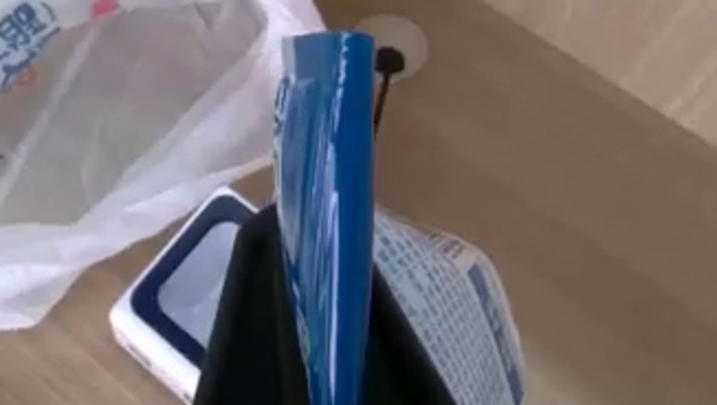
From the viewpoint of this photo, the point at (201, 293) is 0.41 metres away.
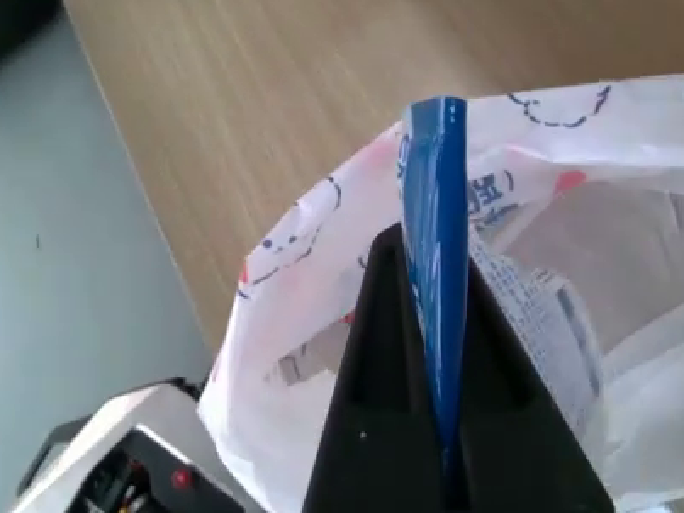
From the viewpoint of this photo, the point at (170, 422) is 0.99 metres away.
